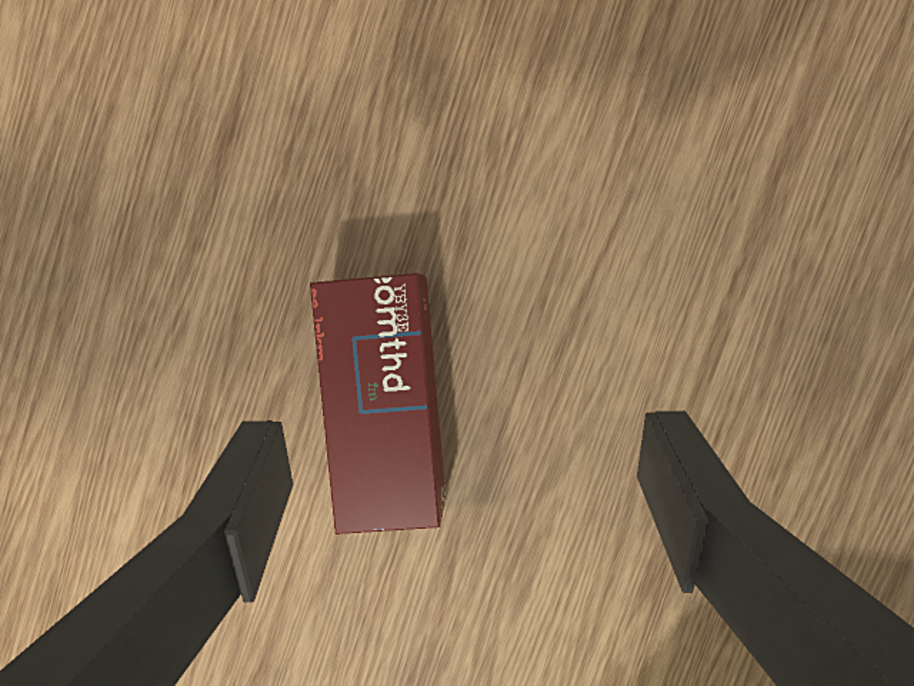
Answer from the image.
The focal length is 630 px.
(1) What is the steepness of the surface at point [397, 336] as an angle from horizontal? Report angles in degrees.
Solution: 0
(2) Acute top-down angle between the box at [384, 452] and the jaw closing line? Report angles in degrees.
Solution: 87
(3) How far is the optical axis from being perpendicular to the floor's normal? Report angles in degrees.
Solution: 85
